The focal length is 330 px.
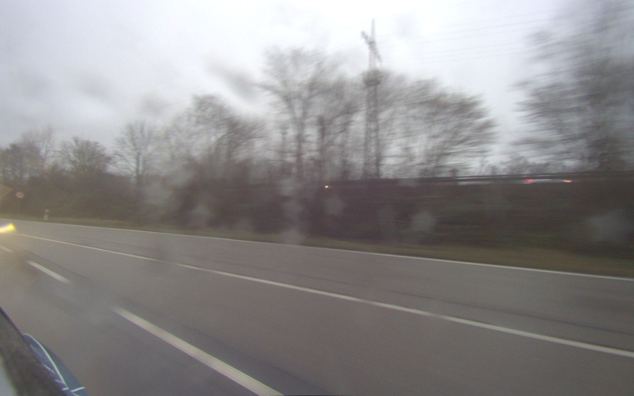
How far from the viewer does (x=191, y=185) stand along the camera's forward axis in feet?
94.7

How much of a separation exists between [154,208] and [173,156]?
13207mm

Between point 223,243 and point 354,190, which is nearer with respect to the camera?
point 223,243

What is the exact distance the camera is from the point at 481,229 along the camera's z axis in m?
12.5

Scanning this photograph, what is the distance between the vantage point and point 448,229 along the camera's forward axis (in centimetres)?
1296

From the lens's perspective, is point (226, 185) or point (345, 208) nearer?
point (345, 208)

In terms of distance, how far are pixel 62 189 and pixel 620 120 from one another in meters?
49.3

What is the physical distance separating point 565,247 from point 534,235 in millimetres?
920

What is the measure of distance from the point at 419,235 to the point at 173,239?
9800 millimetres

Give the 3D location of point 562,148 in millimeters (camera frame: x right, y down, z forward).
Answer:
(12910, -2407, 16985)

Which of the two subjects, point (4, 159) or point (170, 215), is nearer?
point (170, 215)

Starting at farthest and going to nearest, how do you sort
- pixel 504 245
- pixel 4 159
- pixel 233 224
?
pixel 4 159
pixel 233 224
pixel 504 245

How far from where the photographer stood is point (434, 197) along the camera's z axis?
1542 centimetres

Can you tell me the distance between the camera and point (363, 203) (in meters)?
16.1

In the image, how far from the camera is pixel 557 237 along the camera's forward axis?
425 inches

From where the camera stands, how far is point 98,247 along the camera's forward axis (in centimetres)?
1057

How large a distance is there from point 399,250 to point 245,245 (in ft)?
16.4

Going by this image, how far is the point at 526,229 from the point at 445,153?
18.2 m

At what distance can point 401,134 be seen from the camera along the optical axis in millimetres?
30871

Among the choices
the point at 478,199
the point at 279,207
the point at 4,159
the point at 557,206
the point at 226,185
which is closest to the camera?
the point at 557,206

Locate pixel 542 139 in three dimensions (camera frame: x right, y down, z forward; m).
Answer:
(12.07, -2.94, 17.27)

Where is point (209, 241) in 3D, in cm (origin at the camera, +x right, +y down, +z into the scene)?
(-375, 159, 1201)

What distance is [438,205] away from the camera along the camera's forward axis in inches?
618
